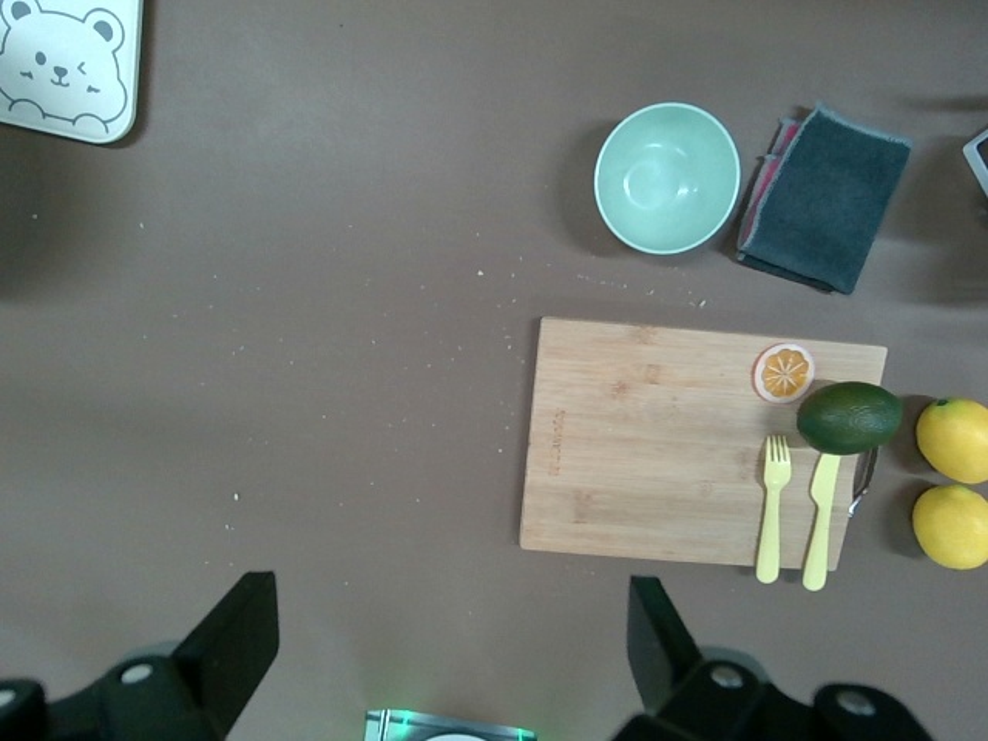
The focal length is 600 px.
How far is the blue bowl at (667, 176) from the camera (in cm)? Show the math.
Physical size ≈ 12.1 cm
Edge pixels: (666, 102), (666, 253)
Size in the image = 253 - 102 = 151 px
Distance = focal length · physical size / size in the image = 600 · 12.1 / 151 = 48.1 cm
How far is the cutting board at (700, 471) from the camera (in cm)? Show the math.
Physical size ≈ 23.6 cm
Edge pixels: (693, 561), (712, 332)
Size in the image = √((712 - 693)² + (561 - 332)²) = 230 px
Distance = focal length · physical size / size in the image = 600 · 23.6 / 230 = 61.6 cm
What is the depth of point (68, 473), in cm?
61.3
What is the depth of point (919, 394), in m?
0.577
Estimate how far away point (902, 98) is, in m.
0.520
